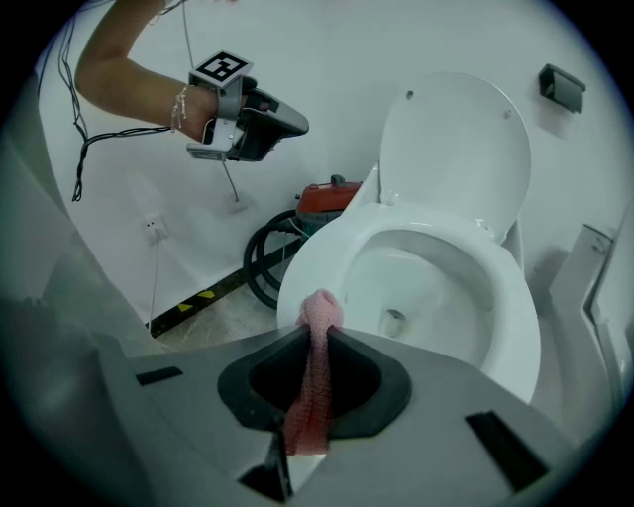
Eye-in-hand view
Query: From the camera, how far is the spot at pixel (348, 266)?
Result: 19.9 cm
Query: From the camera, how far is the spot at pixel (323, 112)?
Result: 70.4 cm
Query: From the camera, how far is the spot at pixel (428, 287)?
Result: 31.8 cm
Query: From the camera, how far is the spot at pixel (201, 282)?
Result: 56.8 cm
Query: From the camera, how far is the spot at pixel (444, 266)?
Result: 27.7 cm
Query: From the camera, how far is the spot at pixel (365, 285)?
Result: 33.7 cm
